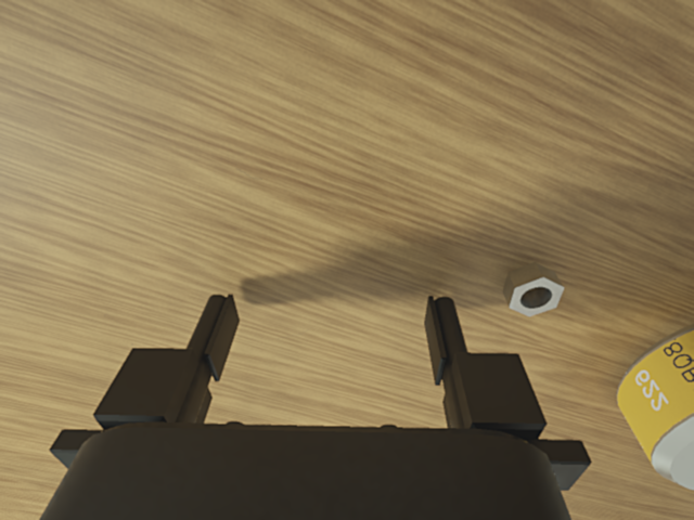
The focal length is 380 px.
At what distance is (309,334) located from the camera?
158 millimetres

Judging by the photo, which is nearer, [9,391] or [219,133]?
[219,133]

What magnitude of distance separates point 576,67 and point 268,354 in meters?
0.148

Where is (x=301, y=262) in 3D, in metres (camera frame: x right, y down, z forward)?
(-0.016, 0.001, 0.134)

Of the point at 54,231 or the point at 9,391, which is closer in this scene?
the point at 54,231

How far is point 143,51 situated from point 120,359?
0.136 metres

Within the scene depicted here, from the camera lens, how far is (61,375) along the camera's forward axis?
183 mm

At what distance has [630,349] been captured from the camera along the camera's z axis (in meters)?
0.157

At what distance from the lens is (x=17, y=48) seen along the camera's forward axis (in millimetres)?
95

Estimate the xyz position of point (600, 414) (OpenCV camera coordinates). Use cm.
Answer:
(12.5, 7.7, 18.8)

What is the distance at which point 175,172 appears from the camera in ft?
0.375

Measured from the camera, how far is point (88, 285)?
14.5 cm

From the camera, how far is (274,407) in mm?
194

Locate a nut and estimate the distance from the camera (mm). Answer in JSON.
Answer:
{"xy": [536, 296], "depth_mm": 136}

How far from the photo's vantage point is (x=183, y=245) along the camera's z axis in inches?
5.17

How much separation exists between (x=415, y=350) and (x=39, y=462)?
25.9cm

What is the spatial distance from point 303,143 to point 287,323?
0.076m

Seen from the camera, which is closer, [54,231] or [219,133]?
[219,133]
